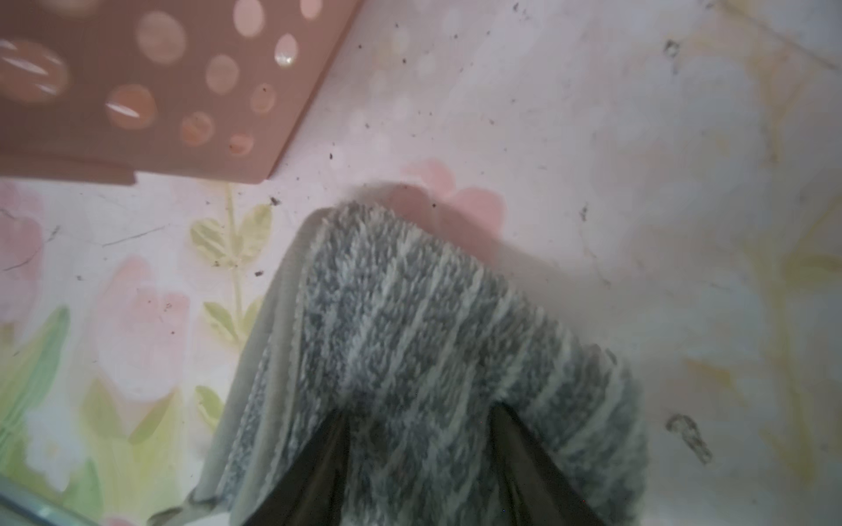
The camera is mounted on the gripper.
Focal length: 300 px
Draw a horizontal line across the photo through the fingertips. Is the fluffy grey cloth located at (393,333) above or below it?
above
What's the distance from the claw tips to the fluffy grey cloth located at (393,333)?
1.2 in
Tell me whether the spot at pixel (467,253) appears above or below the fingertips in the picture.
above
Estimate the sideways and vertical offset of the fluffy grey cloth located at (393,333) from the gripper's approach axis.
0.3 in left, 1.2 in up
